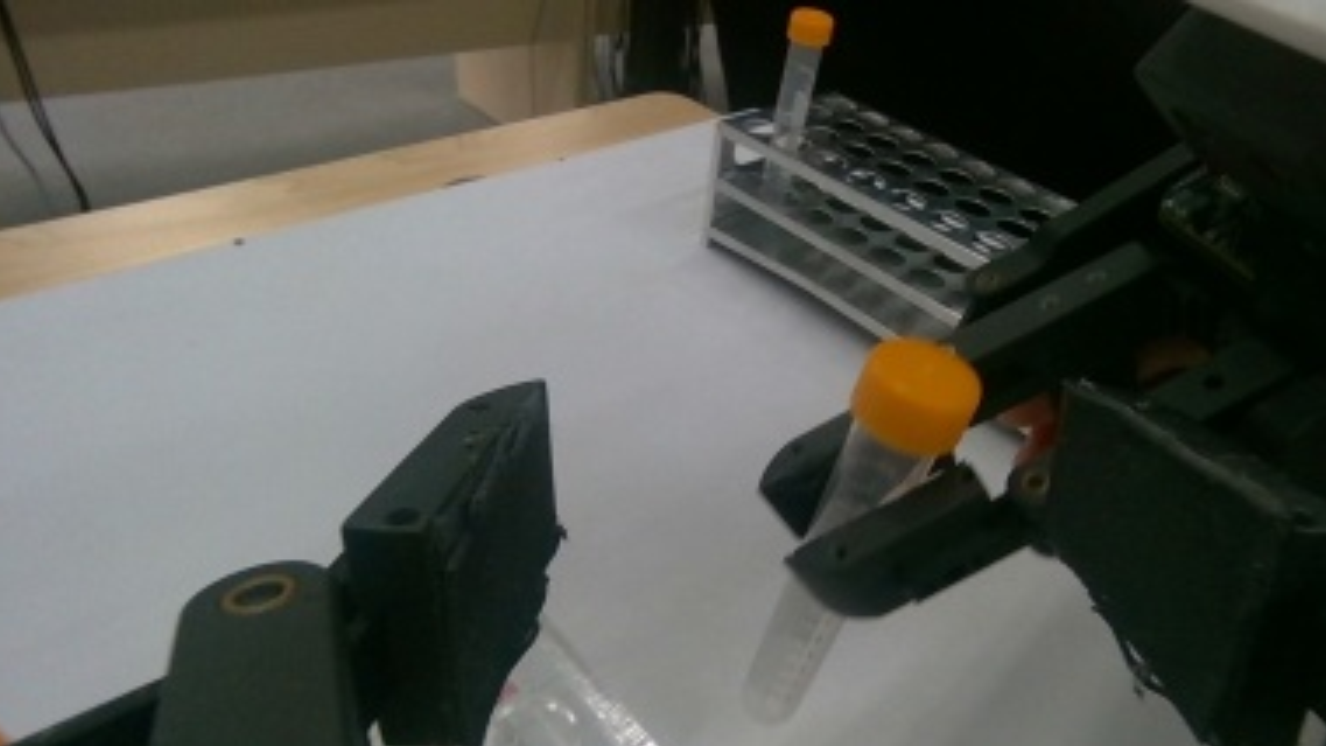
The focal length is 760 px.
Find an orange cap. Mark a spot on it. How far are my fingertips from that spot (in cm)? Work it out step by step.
Where the fingertips would meet: at (791, 433), depth ≈ 11.2 cm
Orange cap: at (918, 394), depth ≈ 12.8 cm
Forward = object depth - fingertip depth = 12.8 - 11.2 = 1.6 cm
Right of the fingertips ≈ 2.3 cm
Down from the fingertips ≈ -0.6 cm
Total distance = √(forward² + right² + down²) = √(1.6² + 2.3² + (-0.6)²) = 2.9 cm
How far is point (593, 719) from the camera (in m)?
0.157
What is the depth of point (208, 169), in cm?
174.5
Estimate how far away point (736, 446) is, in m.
0.325
